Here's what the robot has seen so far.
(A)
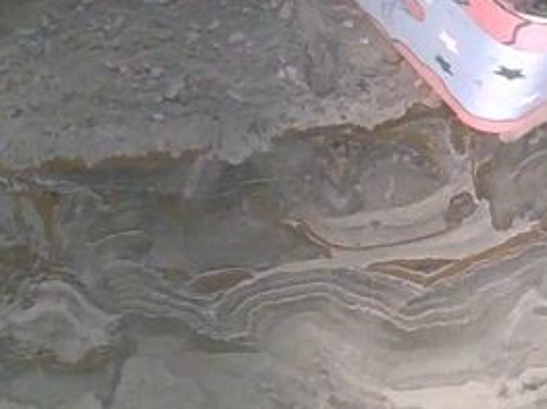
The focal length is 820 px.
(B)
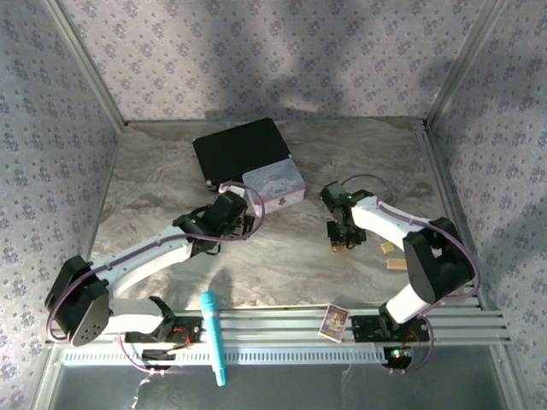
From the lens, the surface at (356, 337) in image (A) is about 20.8 centimeters away.
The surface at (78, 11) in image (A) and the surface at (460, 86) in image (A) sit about 11.2 centimeters from each other.
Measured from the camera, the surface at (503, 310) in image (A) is 20.6 centimeters away.
